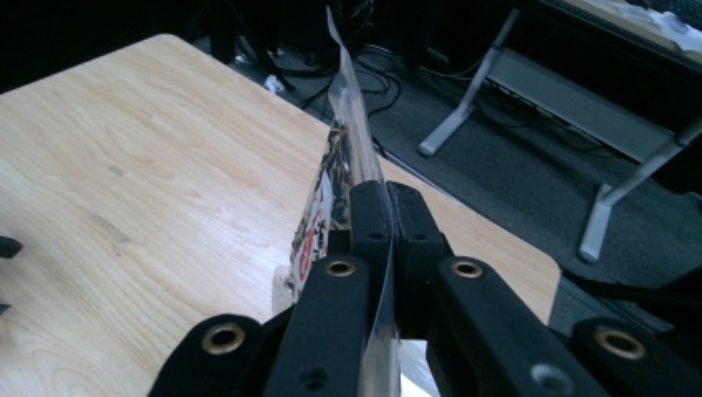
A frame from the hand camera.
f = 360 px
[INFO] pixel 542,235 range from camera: 1362 millimetres
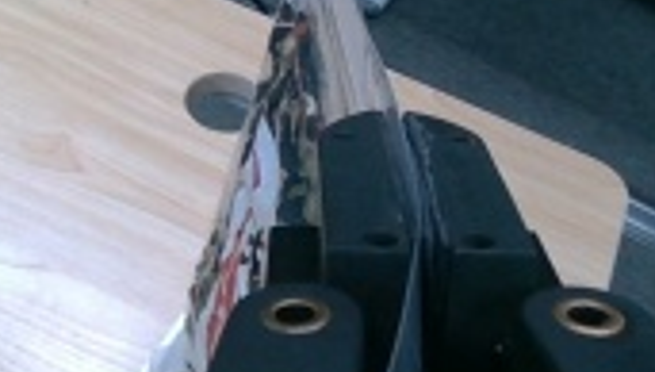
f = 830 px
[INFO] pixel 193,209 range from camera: 458 millimetres
